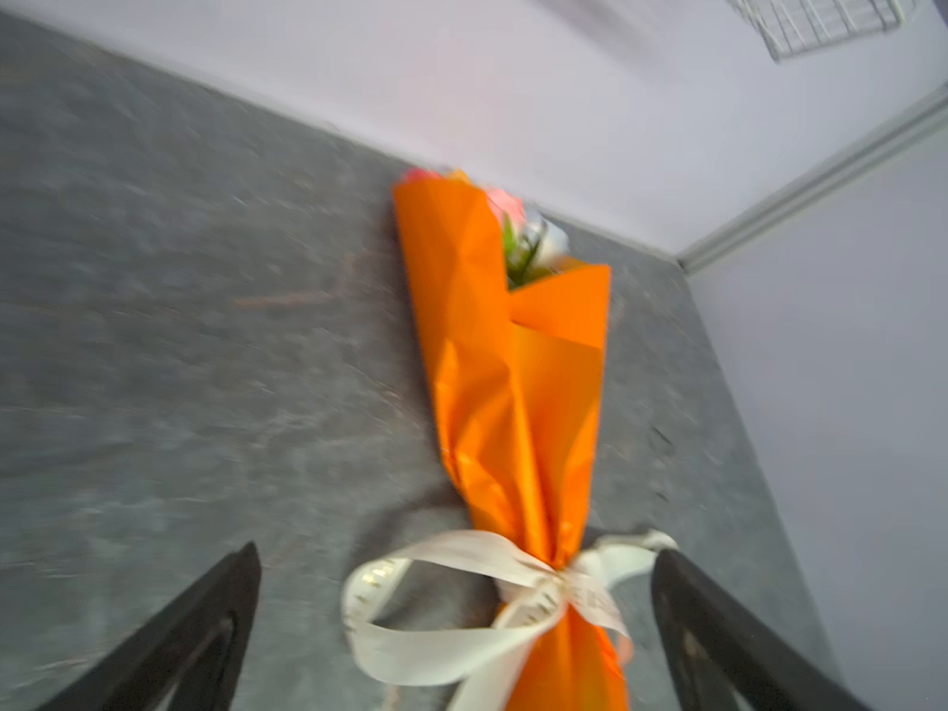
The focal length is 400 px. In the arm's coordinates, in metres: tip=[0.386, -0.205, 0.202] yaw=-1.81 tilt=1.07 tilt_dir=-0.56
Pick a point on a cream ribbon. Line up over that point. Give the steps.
Cream ribbon: at (479, 657)
Where the gripper would land: (279, 592)
Error right in the picture ≈ 0.102 m
Error up in the picture ≈ -0.032 m
Picture right, in the arm's axes = (cos(yaw), sin(yaw)) = (cos(-1.81), sin(-1.81)) = (-0.237, -0.972)
Picture up, in the arm's axes = (-sin(yaw), cos(yaw)) = (0.972, -0.237)
Move = error right × picture right + error up × picture up = 0.102 × (-0.237, -0.972) + (-0.032) × (0.972, -0.237) = (-0.055, -0.092) m
New position = tip + move = (0.386, -0.205) + (-0.055, -0.092) = (0.331, -0.297) m
Length of the move = √((-0.055)² + (-0.092)²) = 0.107 m
Lined up before moving (within 0.02 m)? 0.107 ≥ 0.02, so no
